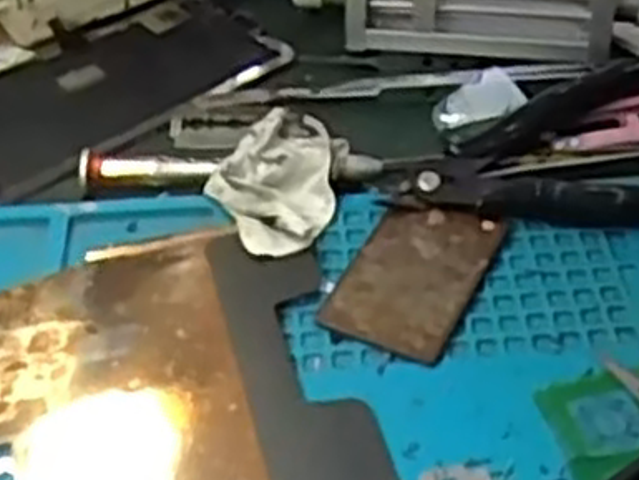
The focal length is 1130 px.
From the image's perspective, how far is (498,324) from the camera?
0.320m

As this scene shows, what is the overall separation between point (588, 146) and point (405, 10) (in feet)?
0.276

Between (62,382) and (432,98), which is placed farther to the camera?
(432,98)

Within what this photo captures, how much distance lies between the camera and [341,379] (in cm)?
30.8

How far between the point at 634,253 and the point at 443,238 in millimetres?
59

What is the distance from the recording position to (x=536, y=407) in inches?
11.69

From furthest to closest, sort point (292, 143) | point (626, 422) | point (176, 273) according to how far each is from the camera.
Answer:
point (292, 143) > point (176, 273) > point (626, 422)

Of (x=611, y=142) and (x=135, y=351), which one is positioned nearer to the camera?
(x=135, y=351)

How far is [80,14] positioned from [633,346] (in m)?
0.237

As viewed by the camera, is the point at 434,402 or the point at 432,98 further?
the point at 432,98

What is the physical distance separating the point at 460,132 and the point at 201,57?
0.351ft

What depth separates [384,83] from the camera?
39.8cm

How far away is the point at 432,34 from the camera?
402mm

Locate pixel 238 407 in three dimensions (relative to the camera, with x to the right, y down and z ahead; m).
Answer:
(-0.020, 0.042, 0.297)

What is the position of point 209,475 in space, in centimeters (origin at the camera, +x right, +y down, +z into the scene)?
(-2.5, 5.6, 28.2)

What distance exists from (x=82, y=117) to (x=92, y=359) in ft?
0.396

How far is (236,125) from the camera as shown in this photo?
391 mm

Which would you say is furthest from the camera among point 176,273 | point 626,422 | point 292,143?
point 292,143

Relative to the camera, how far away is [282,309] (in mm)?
325

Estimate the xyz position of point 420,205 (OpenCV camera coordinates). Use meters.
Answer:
(0.031, -0.011, 0.350)

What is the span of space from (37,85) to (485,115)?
157 millimetres

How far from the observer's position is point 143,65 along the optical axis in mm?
422

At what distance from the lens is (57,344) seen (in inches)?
12.29
